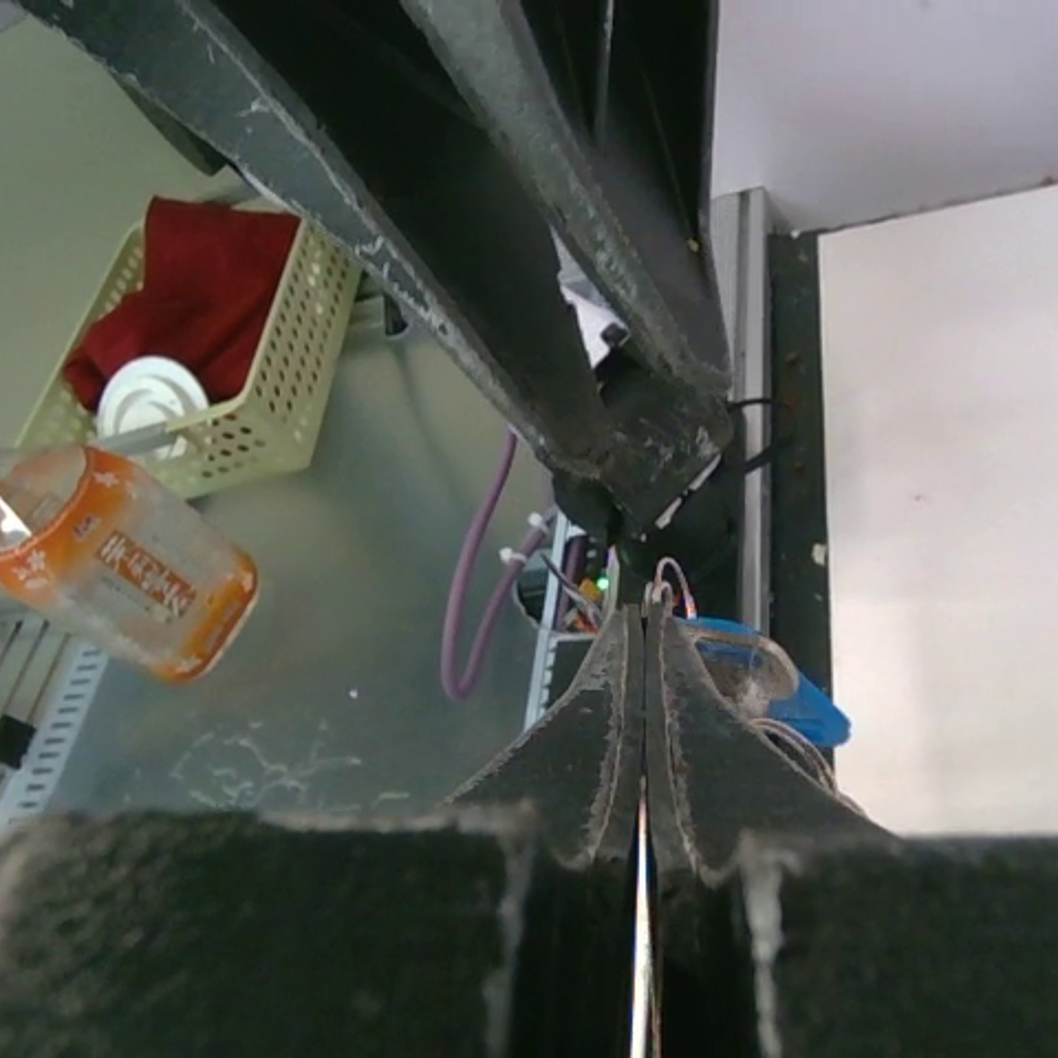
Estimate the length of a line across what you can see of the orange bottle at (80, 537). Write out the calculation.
Real span ~ 9.4 cm
Edges: (37, 608), (127, 462)
Apparent span = sqrt((127 - 37)**2 + (608 - 462)**2) = 172 px
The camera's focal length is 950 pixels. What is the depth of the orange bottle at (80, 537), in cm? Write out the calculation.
Depth = focal length * real span / apparent span = 950 * 9.4 / 172 = 51.9 cm
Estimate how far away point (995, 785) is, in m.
0.421
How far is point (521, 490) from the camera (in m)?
0.611
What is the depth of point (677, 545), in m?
0.490
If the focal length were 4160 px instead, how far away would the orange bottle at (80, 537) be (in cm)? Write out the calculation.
Depth = focal length * real span / apparent span = 4160 * 9.4 / 172 = 227.3 cm
